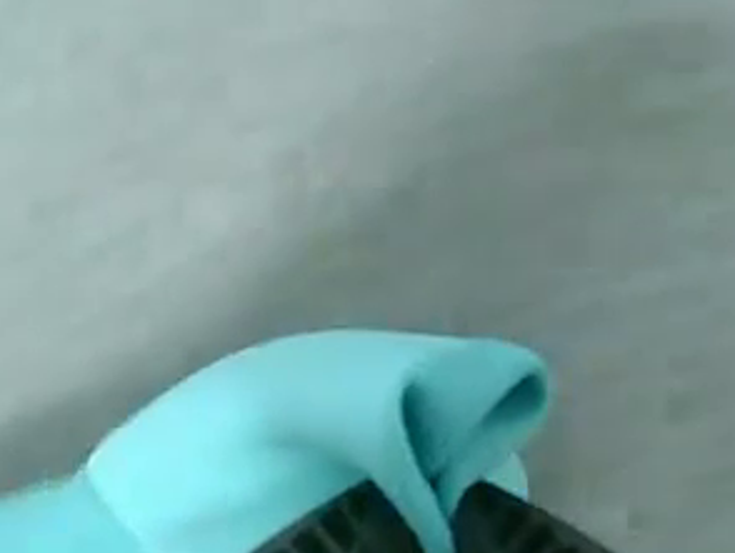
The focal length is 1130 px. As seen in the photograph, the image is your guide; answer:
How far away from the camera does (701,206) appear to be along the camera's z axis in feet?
0.937

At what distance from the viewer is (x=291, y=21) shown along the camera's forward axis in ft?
1.080

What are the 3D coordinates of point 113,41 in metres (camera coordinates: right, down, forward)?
(-0.073, -0.068, 0.344)

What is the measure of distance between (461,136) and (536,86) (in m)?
0.024

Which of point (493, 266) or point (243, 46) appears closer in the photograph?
point (493, 266)

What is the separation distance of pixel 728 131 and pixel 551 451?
3.76 inches

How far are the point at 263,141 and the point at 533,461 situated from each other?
0.386ft

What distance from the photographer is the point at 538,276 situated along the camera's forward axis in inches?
11.55

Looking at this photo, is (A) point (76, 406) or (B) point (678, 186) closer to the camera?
(B) point (678, 186)

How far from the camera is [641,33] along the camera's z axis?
0.983ft

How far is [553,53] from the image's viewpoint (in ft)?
1.002

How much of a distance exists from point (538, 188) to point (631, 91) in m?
0.036

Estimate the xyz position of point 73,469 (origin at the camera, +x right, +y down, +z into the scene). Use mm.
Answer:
(-79, 53, 319)

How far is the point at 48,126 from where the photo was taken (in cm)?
34.3

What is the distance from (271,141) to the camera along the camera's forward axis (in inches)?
12.71

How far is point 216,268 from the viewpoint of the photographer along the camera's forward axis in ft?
1.047

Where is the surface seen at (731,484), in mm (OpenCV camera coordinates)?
(90, 51, 269)

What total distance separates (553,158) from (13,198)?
0.157 m

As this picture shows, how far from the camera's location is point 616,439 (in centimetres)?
27.9

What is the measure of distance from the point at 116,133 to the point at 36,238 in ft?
0.123
